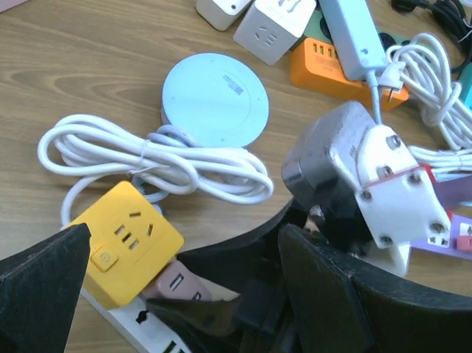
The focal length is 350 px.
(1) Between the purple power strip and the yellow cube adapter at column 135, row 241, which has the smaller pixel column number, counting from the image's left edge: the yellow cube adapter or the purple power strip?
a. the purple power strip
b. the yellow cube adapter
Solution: b
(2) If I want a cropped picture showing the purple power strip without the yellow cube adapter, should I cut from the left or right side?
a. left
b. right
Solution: a
